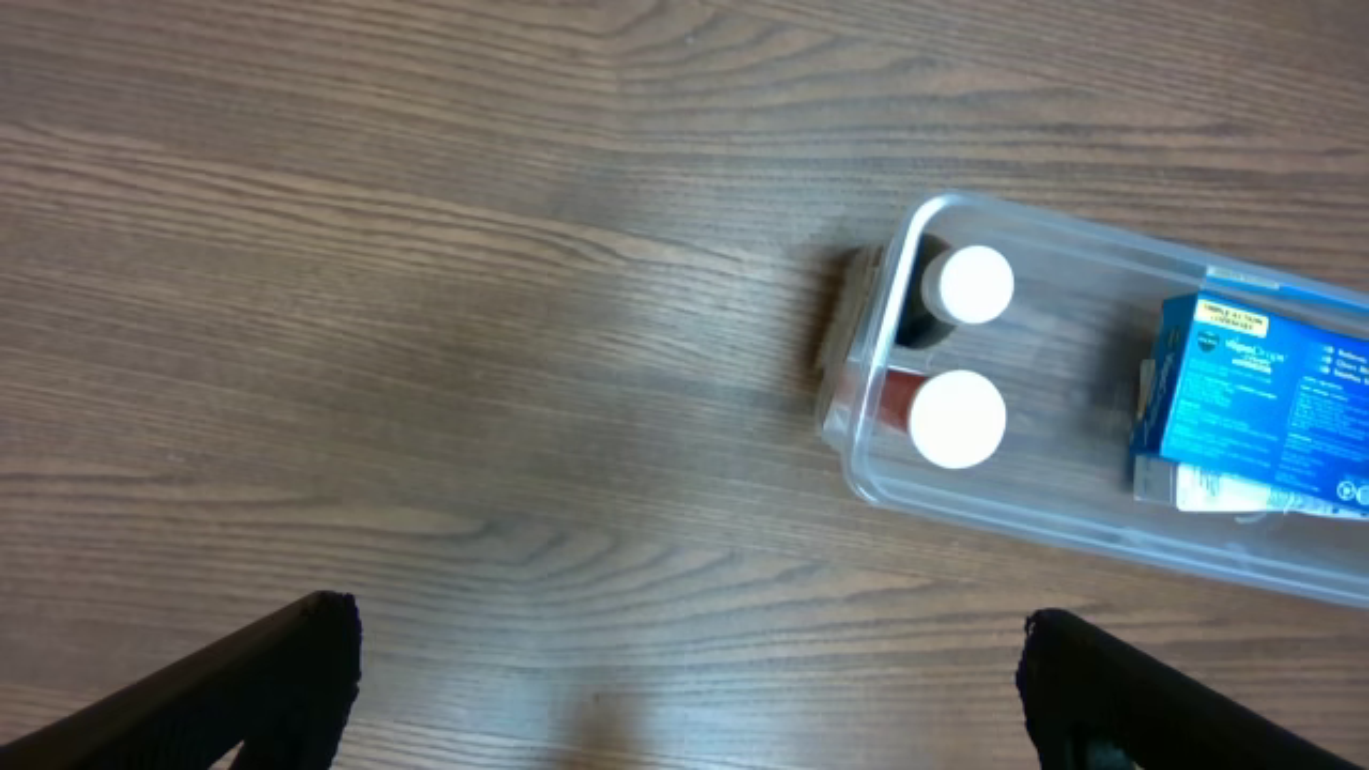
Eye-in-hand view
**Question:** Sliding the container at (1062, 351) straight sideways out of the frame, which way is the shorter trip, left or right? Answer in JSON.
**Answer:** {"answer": "right"}

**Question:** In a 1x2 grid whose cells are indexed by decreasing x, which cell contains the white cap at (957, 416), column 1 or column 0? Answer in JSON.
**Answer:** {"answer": "column 0"}

